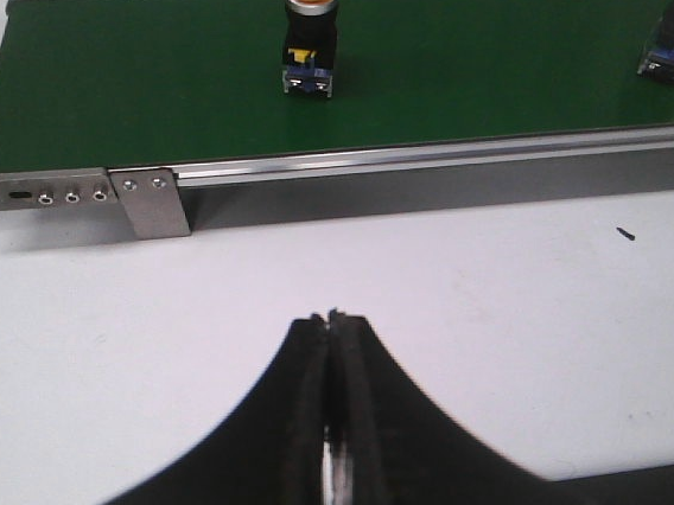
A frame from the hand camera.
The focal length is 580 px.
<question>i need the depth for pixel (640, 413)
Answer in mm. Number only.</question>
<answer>332</answer>
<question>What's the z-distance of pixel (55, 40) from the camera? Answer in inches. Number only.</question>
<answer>14.1</answer>
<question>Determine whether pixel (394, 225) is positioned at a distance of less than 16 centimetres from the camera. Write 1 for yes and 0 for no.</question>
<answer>0</answer>
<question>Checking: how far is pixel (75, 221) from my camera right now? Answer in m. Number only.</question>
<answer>0.375</answer>
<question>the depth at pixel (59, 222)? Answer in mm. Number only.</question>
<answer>374</answer>
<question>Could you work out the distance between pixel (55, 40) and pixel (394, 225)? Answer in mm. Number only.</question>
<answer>246</answer>
